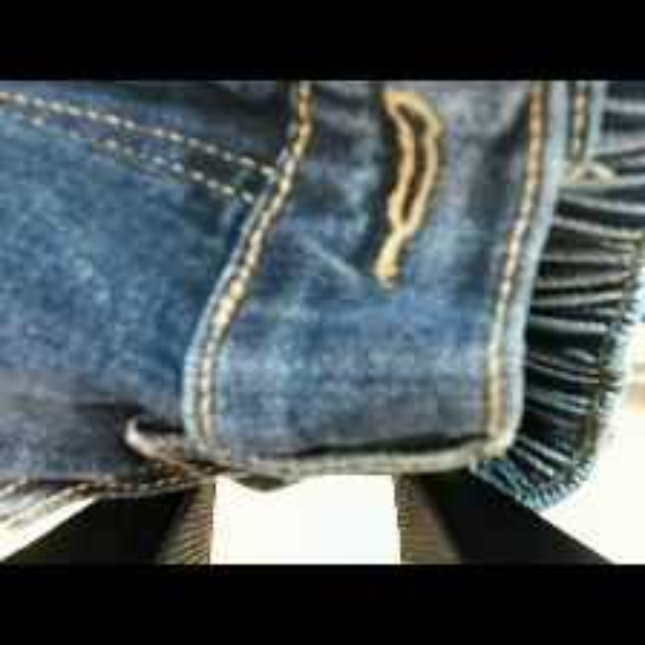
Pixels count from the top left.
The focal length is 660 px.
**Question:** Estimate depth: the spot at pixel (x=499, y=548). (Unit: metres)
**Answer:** 0.102 metres

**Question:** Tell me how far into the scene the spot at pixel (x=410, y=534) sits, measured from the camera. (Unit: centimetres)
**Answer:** 14.1 centimetres

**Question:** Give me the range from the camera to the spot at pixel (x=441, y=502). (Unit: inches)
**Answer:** 4.7 inches

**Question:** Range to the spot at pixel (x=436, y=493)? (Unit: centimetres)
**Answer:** 12.5 centimetres

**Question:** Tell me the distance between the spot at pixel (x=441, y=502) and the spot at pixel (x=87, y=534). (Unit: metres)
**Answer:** 0.062 metres

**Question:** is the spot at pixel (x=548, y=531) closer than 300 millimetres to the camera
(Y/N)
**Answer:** Y

